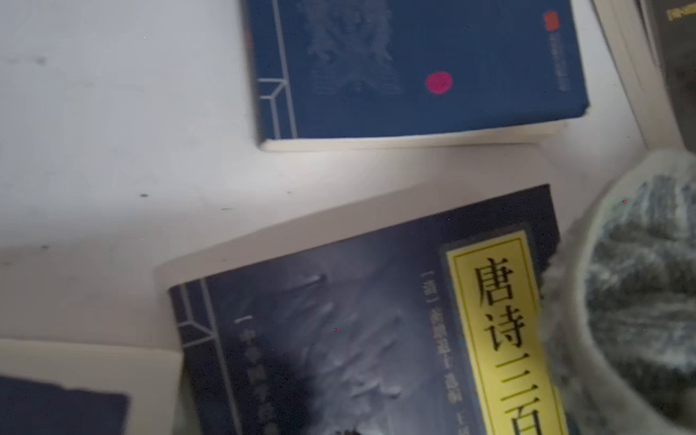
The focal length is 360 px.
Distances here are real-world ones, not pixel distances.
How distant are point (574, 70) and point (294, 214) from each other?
4.93 inches

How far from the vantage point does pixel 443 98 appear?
140 millimetres

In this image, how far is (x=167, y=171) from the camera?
111 mm

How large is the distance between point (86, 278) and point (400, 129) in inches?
4.25

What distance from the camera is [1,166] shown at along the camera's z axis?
0.096m

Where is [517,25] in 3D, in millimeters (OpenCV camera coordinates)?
(67, -71, 152)

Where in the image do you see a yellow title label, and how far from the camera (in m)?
[509,376], 0.120 m

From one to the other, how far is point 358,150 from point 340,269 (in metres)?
0.047

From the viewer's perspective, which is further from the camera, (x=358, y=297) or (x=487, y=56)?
(x=487, y=56)

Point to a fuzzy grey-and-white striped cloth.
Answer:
(692, 348)

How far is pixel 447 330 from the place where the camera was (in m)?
0.116

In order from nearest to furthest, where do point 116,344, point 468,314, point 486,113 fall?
point 116,344 < point 468,314 < point 486,113

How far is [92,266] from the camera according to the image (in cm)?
9.9

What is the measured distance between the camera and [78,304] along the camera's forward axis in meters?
0.096

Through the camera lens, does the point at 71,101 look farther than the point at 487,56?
No

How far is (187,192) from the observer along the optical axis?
0.365 ft

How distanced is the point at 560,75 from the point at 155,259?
0.162 meters

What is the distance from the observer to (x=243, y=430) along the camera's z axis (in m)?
0.098

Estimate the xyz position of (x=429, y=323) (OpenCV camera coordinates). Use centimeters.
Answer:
(2.6, 3.2, 11.5)
